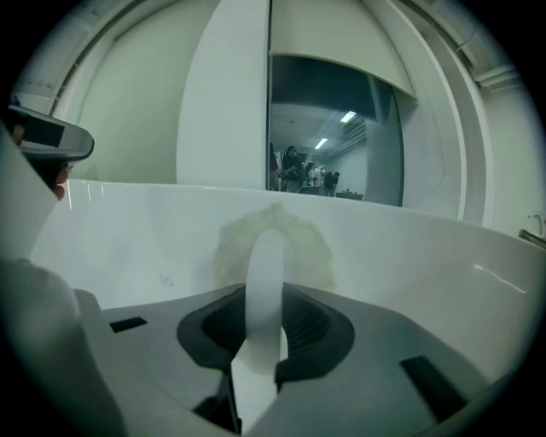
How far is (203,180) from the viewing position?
28.4 cm

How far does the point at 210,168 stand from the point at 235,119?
5.22 inches

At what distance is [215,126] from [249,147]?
10.5 cm

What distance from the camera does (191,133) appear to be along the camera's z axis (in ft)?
0.84

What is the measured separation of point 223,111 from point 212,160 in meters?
0.13

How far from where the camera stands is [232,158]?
10.79 inches

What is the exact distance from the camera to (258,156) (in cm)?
27.3

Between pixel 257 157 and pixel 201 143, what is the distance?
0.15 metres

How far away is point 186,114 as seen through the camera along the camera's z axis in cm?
24.3

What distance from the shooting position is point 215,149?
269mm

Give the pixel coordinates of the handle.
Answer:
[264,281]

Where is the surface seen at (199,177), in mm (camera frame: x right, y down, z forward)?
(-176, -105, 282)

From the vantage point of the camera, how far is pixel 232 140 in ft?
0.87

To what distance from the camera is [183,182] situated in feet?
0.93

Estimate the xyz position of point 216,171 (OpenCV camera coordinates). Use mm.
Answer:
(-130, -118, 279)
